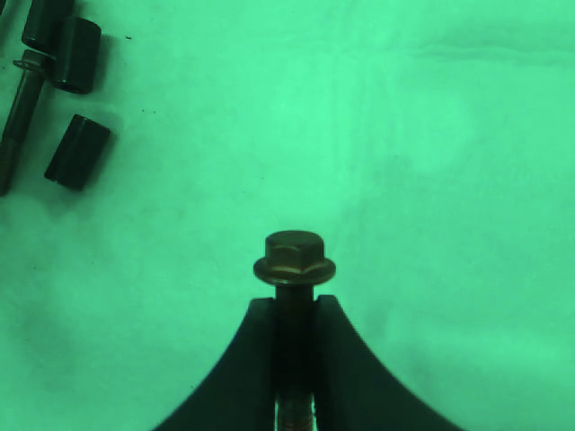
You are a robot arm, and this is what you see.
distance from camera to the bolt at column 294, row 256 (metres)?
about 0.098 m
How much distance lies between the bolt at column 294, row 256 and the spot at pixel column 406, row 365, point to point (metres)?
about 0.126 m
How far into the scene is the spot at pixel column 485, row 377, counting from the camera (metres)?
about 0.191 m
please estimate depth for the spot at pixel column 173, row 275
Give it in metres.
about 0.210 m
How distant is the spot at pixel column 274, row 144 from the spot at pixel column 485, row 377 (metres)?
about 0.139 m
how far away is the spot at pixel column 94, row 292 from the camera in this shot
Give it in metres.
about 0.213 m
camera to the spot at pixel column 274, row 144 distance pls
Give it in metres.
about 0.211 m
